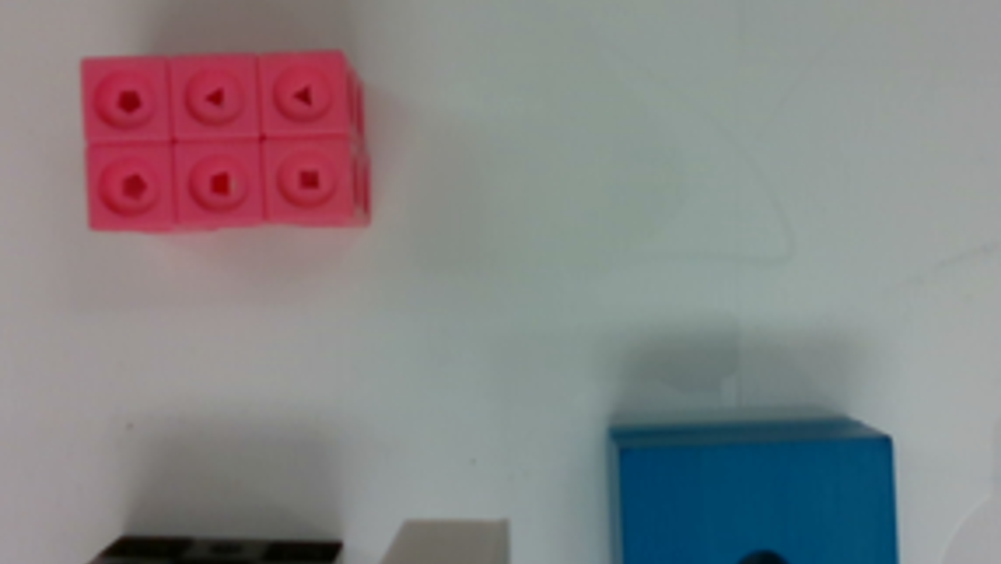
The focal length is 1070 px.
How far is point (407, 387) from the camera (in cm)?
28.9
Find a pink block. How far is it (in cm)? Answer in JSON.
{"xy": [127, 92], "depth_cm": 25.1}
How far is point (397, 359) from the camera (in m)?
0.288
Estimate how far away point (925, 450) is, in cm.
29.9
